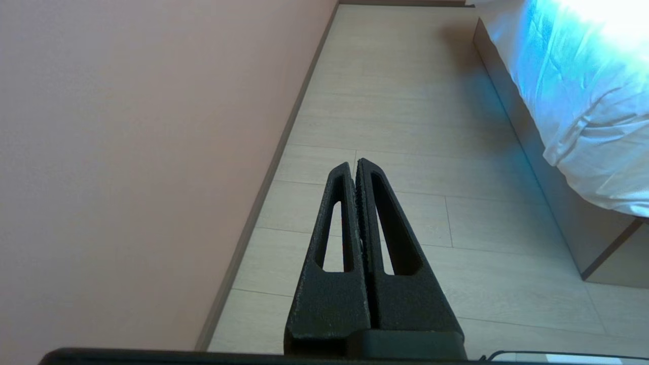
Is it the case that pixel column 253, row 301 is closer to the camera than pixel column 141, row 317?
Nope
Is pixel column 416, row 104 more in the foreground than pixel column 279, row 47?
Nope
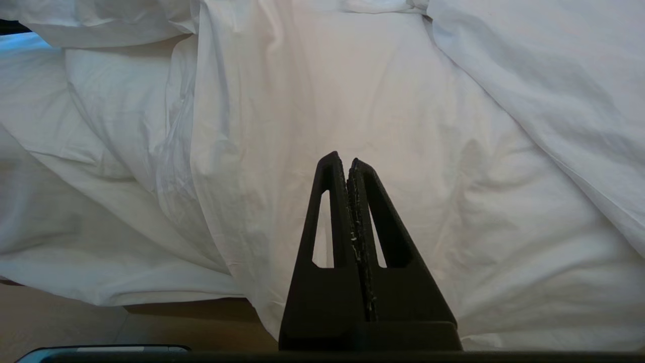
Is it the case that pixel column 78, row 317 is closer to the camera than pixel column 101, row 135?
Nope
Is pixel column 272, row 128 more in the foreground than pixel column 496, row 184?
Yep
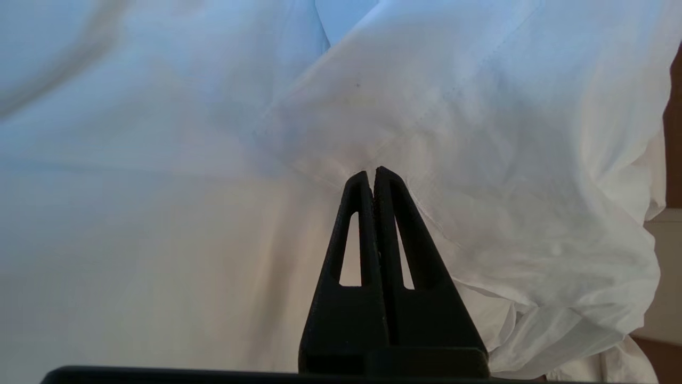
Is it the case that pixel column 647, row 339 is closer to the camera than pixel column 619, row 364?
Nope
Is pixel column 666, row 229 more in the foreground than pixel column 510, row 332?
Nope
